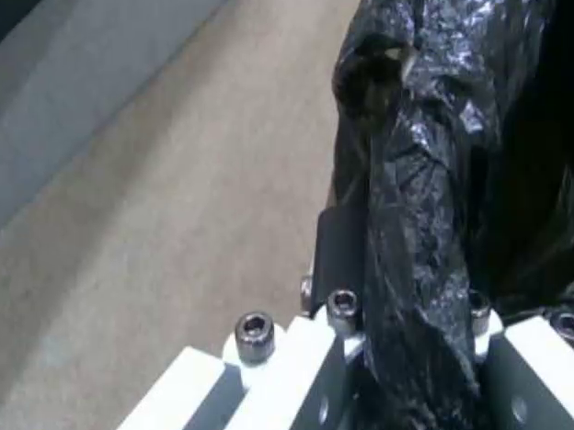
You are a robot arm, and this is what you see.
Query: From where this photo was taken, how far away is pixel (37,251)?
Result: 55.1 cm.
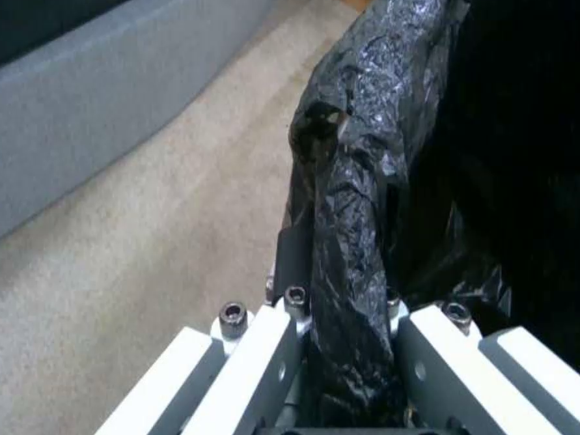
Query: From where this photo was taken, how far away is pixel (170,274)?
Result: 49.3 cm.
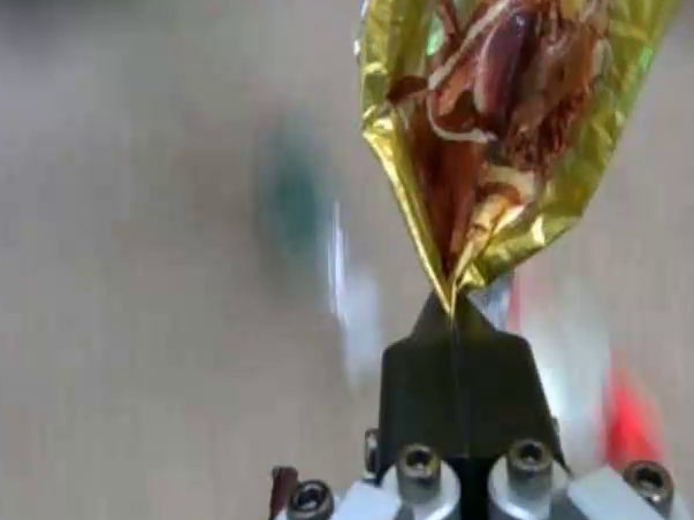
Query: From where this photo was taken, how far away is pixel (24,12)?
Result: 65.1 cm.
